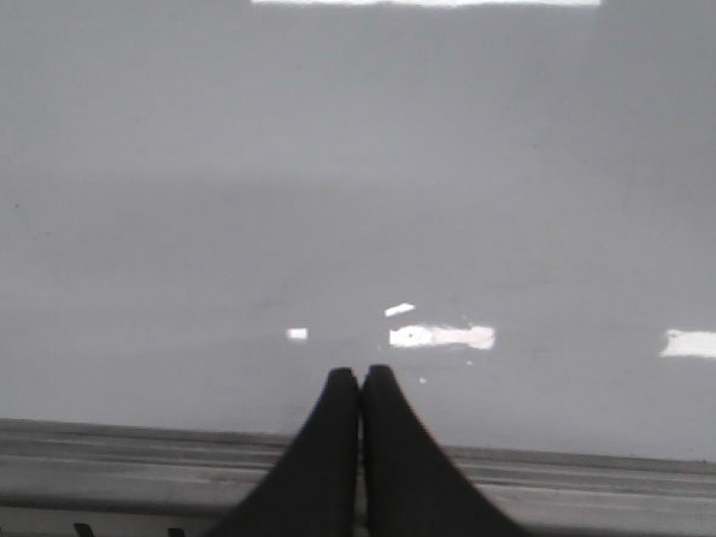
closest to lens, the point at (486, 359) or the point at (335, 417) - The point at (335, 417).
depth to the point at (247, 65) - 17 cm.
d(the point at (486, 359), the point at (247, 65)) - 11 cm.
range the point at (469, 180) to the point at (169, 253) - 9 cm.
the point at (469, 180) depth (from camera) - 17 cm.
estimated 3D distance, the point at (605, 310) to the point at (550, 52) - 8 cm.
